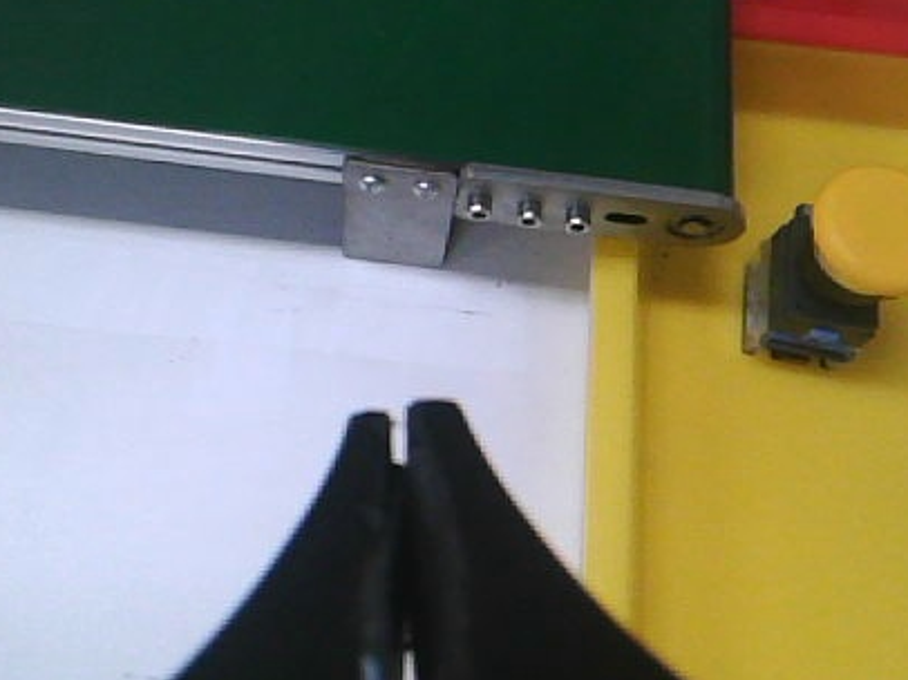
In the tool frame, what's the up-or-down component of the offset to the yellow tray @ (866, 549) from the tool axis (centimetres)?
14.5 down
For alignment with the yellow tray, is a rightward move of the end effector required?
yes
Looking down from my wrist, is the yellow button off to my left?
no
